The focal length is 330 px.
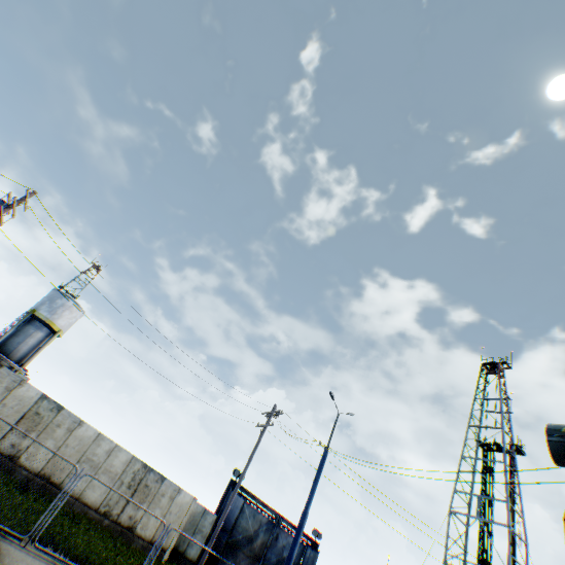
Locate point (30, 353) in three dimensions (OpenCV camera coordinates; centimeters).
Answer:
(-2464, 682, 3131)

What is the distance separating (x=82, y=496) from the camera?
17265 millimetres

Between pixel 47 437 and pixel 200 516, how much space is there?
12844mm

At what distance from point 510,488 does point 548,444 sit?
3954cm

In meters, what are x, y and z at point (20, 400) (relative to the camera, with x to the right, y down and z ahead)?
(-13.37, 5.96, 16.41)

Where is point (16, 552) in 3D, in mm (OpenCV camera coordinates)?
(-7136, 7181, 8815)

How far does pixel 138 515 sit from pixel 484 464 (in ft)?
128

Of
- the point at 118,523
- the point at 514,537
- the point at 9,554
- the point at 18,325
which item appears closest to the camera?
the point at 9,554

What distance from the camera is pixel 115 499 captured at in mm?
18181

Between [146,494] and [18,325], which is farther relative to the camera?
[18,325]

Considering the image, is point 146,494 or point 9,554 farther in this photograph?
point 146,494

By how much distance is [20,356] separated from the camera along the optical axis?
100 ft

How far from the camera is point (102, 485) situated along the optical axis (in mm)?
17928

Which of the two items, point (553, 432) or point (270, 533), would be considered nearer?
point (553, 432)

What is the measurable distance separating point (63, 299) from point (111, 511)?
23109 mm

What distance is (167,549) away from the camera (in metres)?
19.3

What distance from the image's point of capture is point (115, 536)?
17.2m

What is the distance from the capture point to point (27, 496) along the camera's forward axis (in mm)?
13547

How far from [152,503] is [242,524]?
9858mm

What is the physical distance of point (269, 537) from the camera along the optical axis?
27.2 meters

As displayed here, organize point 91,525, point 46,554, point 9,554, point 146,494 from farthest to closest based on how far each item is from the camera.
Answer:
1. point 146,494
2. point 91,525
3. point 46,554
4. point 9,554

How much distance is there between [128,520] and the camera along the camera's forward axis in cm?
1835

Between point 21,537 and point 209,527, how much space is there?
18189 mm
